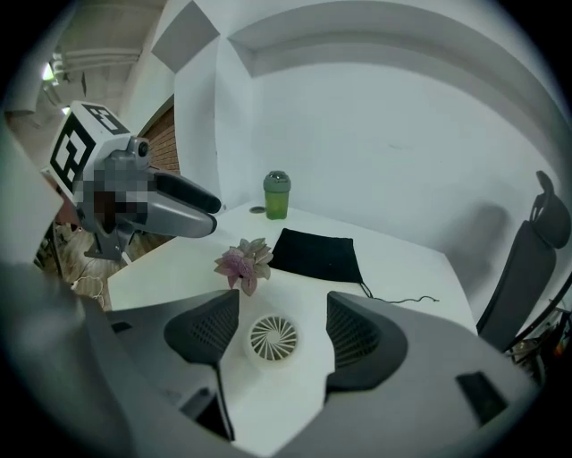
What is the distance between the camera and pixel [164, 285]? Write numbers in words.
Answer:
eight inches
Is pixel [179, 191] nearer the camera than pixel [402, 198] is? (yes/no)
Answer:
yes
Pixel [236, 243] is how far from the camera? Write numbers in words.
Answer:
thirteen inches
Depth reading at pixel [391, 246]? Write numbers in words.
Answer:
fourteen inches
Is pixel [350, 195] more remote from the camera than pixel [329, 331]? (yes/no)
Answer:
yes
